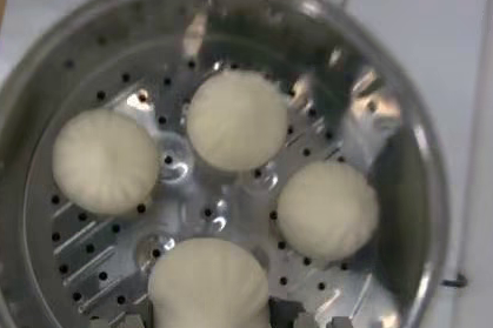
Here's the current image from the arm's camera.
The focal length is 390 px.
Input: More than 10 cm wide: is that true of the others? (Y/N)
Output: N
Input: How far off is the others from whoever took this picture?
Output: 25.5 cm
